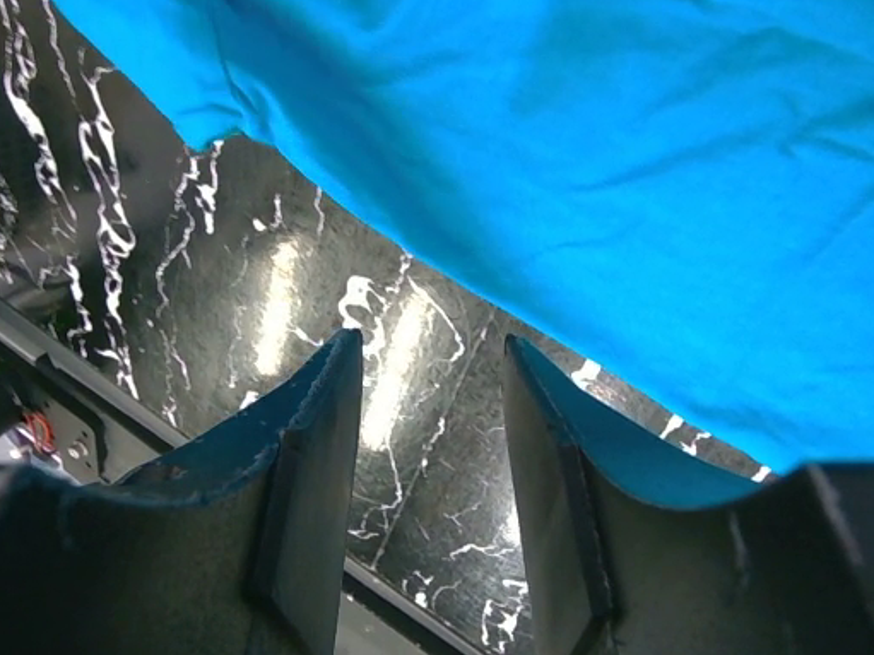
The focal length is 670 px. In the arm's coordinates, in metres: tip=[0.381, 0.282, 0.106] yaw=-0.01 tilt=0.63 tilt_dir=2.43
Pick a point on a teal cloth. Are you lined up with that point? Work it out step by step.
Teal cloth: pixel (647, 88)
Going straight down, the gripper lands at: (567, 201)
Offset right in the image ~ 0.021 m
Offset up in the image ~ 0.039 m
Image right, in the arm's axes = (cos(yaw), sin(yaw)) = (cos(-0.01), sin(-0.01)) = (1.000, -0.010)
Image up, in the arm's axes = (-sin(yaw), cos(yaw)) = (0.010, 1.000)
Move = offset right * image right + offset up * image up = 0.021 * (1.000, -0.010) + 0.039 * (0.010, 1.000) = (0.021, 0.039) m
Goal = tip + move = (0.381, 0.282) + (0.021, 0.039) = (0.402, 0.321) m
Length of the move = sqrt(0.021**2 + 0.039**2) = 0.044 m
Lined up (within 0.02 m)? 0.044 >= 0.02, so no
